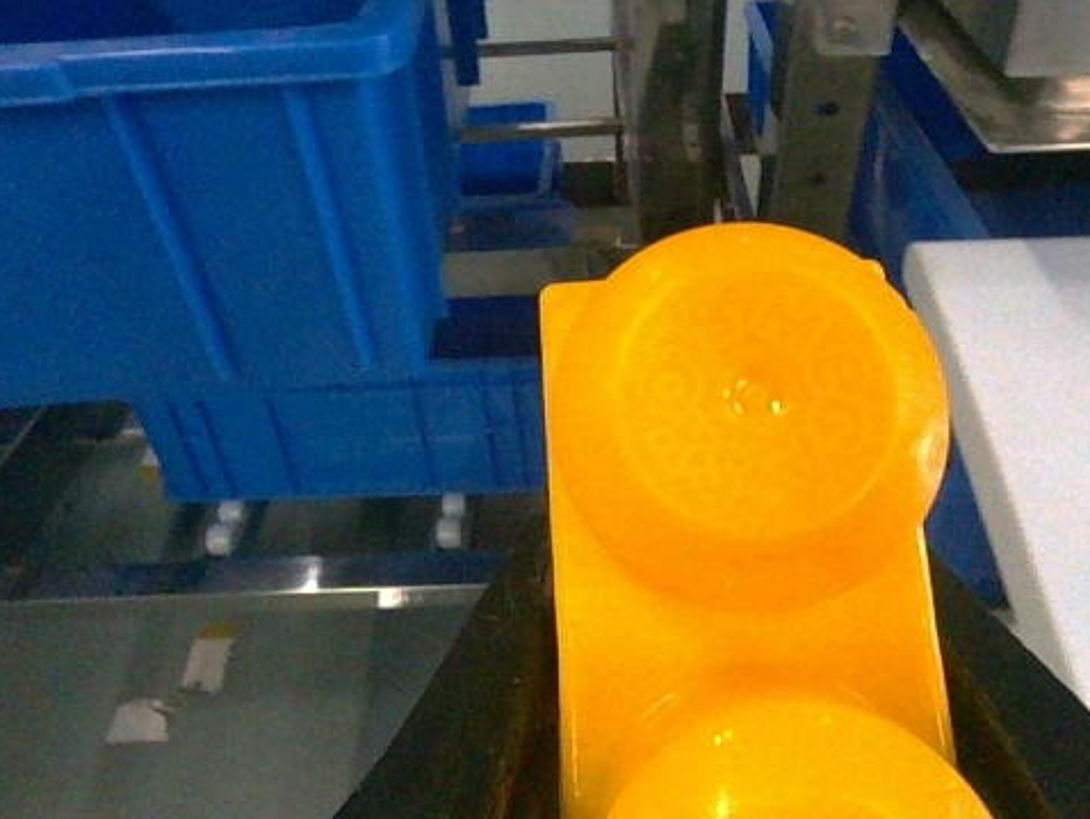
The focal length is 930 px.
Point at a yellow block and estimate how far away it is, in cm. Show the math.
Position in the image: (746, 393)
Edges: (555, 562), (922, 545)
Span in the image = √((922 − 555)² + (562 − 545)²) = 367 px
True span ≈ 2.8 cm
Depth = focal length × true span / span in the image = 930 × 2.8 / 367 = 7.1 cm
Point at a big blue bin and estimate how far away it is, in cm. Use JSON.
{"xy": [167, 103], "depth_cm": 33.6}
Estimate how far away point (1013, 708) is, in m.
0.068
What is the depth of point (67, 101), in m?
0.328
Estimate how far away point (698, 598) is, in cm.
6.7
